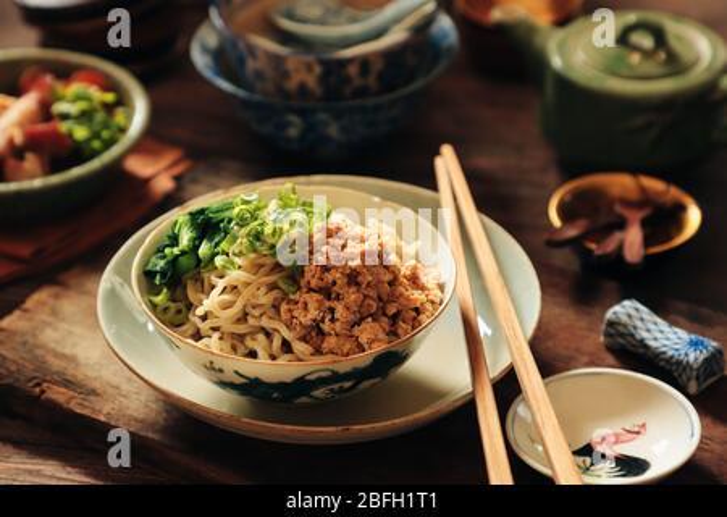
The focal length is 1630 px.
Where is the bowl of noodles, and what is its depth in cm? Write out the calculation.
Position in the image: (293, 288)
Edge pixels: (134, 288), (451, 288)
Span in pixels = 451 - 134 = 317 px
True span ≈ 15.1 cm
Depth = focal length × true span / span in pixels = 1630 × 15.1 / 317 = 77.6 cm
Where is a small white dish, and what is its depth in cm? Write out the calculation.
Position in the image: (613, 425)
Edge pixels: (506, 420), (700, 432)
Span in pixels = √((700 - 506)² + (432 - 420)²) = 194 px
True span ≈ 9.3 cm
Depth = focal length × true span / span in pixels = 1630 × 9.3 / 194 = 78.1 cm
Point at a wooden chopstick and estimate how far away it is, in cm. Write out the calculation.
Position in the image: (514, 332)
Edge pixels: (446, 144), (569, 483)
Span in pixels = √((569 - 446)² + (483 - 144)²) = 361 px
True span ≈ 16.9 cm
Depth = focal length × true span / span in pixels = 1630 × 16.9 / 361 = 76.3 cm
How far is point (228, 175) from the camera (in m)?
1.021
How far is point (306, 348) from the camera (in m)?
0.760
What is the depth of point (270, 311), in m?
0.774
